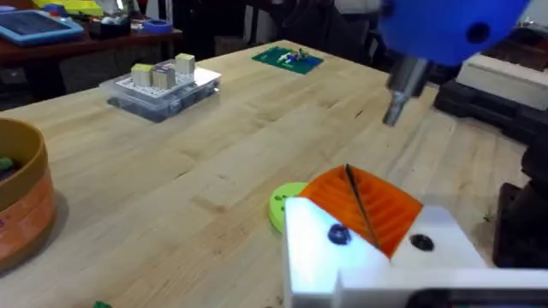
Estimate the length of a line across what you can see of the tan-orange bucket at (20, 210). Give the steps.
Actual size ≈ 13.6 cm
Edges: (28, 124), (28, 258)
Apparent size = 258 − 124 = 134 px
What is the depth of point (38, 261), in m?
0.305
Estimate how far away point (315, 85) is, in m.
0.803
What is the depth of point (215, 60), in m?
0.873
